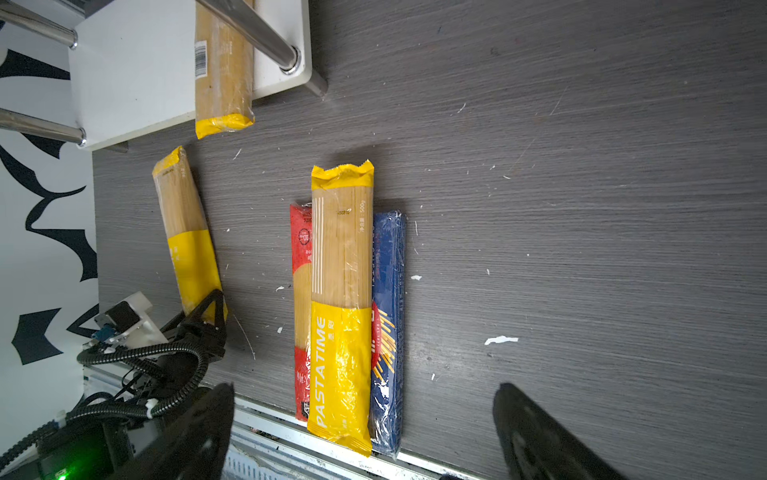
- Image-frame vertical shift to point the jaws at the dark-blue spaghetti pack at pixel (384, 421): down
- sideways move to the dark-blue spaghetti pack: right 0.5 inches
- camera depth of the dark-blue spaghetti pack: 12.7 inches
